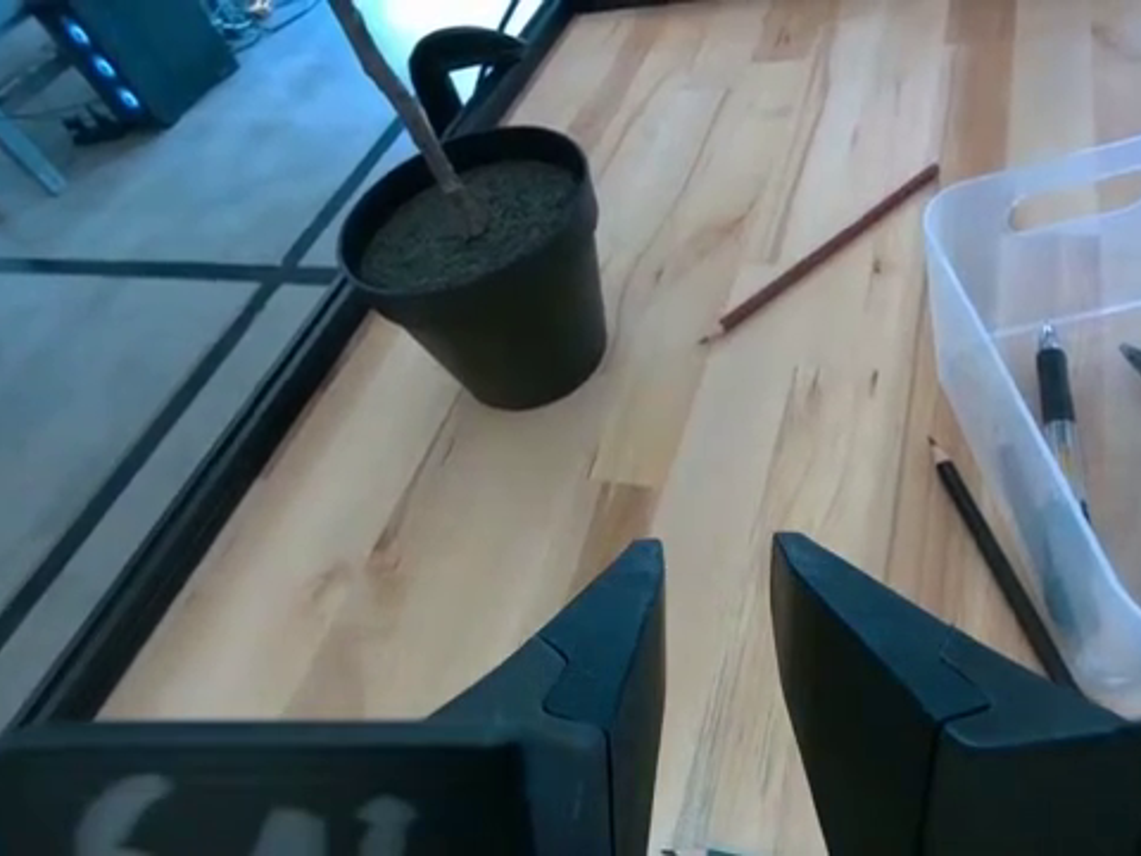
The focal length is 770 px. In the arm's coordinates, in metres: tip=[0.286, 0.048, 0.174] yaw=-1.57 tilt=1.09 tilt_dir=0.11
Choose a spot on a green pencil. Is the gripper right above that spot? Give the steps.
Green pencil: pixel (992, 548)
Going straight down, the gripper lands: below the picture
Error right in the picture ≈ 0.088 m
Error up in the picture ≈ 0.103 m
Picture right, in the arm's axes = (cos(yaw), sin(yaw)) = (cos(-1.57), sin(-1.57)) = (0.001, -1.000)
Picture up, in the arm's axes = (-sin(yaw), cos(yaw)) = (1.000, 0.001)
Move = error right × picture right + error up × picture up = 0.088 × (0.001, -1.000) + 0.103 × (1.000, 0.001) = (0.103, -0.088) m
Target = tip + move = (0.286, 0.048) + (0.103, -0.088) = (0.389, -0.040) m
Distance to move = √(0.103² + (-0.088)²) = 0.135 m
Lined up (within 0.02 m)? 0.135 ≥ 0.02, so no
